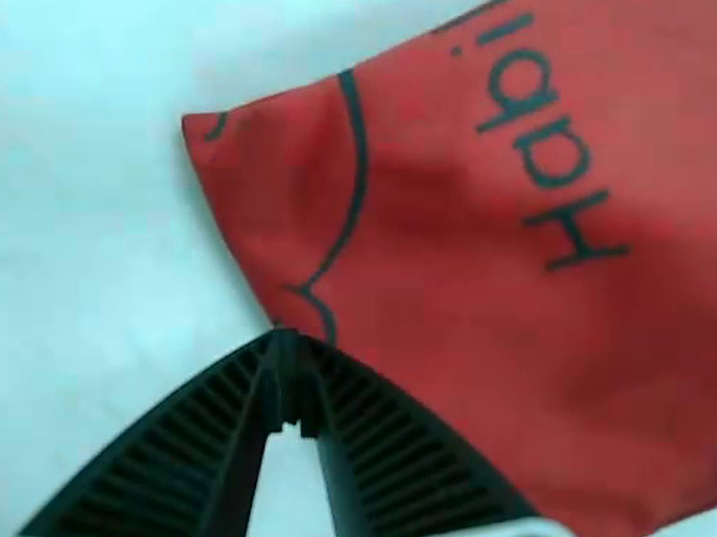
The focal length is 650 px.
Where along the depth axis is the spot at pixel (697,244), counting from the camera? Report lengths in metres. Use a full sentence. The spot at pixel (697,244) has a depth from the camera of 0.141 m.
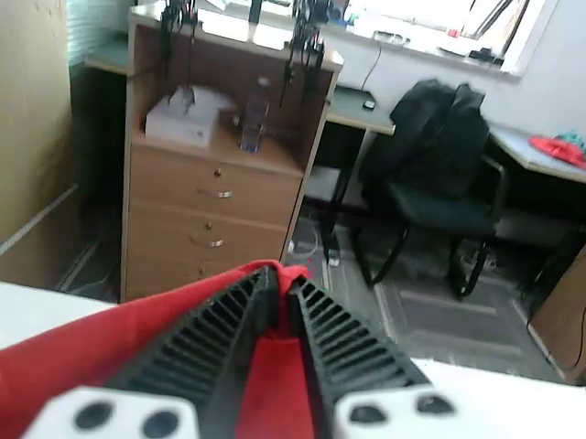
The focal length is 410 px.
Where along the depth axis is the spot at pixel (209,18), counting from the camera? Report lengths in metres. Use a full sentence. The spot at pixel (209,18) has a depth from the camera of 1.321 m.
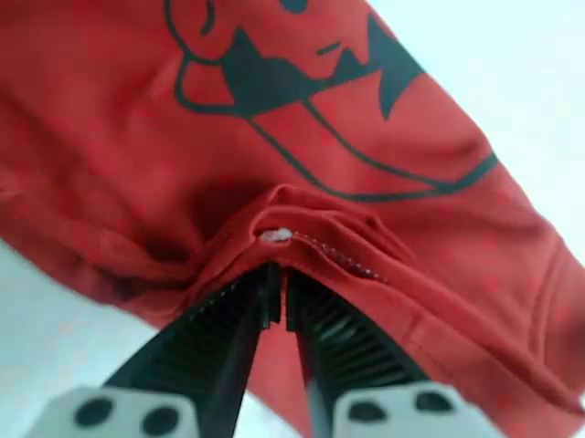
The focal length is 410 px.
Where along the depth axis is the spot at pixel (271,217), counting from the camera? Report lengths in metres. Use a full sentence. The spot at pixel (271,217) has a depth from the camera of 0.136 m.
